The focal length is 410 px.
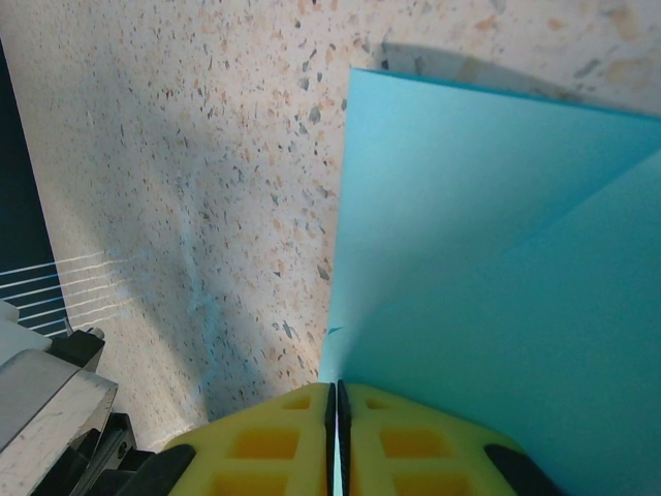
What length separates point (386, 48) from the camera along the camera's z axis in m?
0.07

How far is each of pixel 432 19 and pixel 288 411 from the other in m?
0.07

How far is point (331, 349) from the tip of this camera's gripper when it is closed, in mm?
12

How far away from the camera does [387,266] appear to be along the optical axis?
3.06 inches

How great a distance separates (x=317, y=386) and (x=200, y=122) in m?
0.09

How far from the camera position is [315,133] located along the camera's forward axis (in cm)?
8.6

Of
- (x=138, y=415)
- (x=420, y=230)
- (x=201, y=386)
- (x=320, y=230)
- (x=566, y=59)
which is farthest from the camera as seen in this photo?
(x=138, y=415)

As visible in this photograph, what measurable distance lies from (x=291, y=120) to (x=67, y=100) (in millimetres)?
246

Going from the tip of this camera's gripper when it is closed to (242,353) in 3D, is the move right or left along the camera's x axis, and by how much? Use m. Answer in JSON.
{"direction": "left", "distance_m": 0.033}

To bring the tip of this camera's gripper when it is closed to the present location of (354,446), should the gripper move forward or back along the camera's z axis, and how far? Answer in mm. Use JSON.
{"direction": "back", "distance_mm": 31}

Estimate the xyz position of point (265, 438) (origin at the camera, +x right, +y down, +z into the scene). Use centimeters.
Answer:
(-1.1, 3.2, 7.0)

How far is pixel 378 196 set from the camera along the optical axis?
0.246ft

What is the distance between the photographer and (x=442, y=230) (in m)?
0.07

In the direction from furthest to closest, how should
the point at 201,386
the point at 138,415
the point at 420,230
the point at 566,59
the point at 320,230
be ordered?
1. the point at 138,415
2. the point at 201,386
3. the point at 320,230
4. the point at 420,230
5. the point at 566,59

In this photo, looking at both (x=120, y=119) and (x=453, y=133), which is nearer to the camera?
(x=453, y=133)

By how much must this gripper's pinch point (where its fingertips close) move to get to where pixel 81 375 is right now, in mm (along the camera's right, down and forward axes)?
(-61, -5, 1)

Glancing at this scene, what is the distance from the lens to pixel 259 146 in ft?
0.34

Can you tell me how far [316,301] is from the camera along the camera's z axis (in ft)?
0.33

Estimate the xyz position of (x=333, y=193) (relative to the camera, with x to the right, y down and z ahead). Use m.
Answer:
(0.000, -0.012, 0.086)

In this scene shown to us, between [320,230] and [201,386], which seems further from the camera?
[201,386]

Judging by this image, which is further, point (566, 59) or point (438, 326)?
point (438, 326)

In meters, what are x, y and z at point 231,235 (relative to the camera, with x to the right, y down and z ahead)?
(-0.031, -0.005, 0.126)

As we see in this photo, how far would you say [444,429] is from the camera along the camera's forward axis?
6.7 centimetres

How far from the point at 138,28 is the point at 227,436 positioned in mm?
147

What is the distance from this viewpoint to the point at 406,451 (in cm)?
7.0
